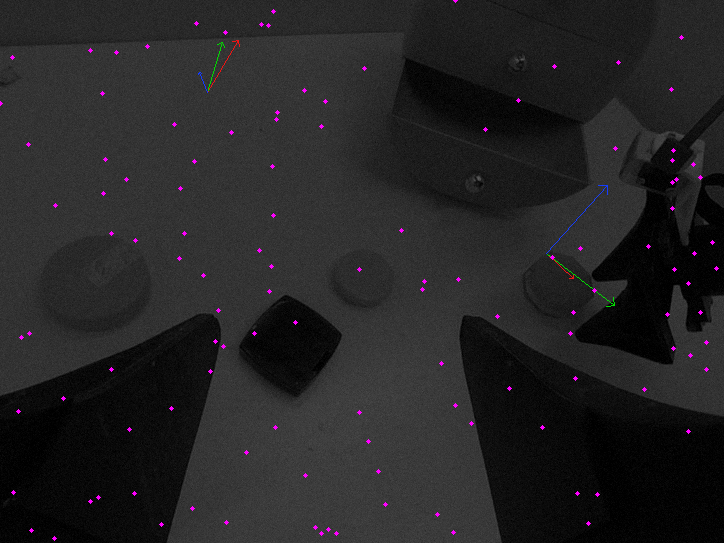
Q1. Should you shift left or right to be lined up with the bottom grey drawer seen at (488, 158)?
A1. Right, no doubt.

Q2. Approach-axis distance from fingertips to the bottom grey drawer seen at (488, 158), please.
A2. Approx. 28.4 centimetres.

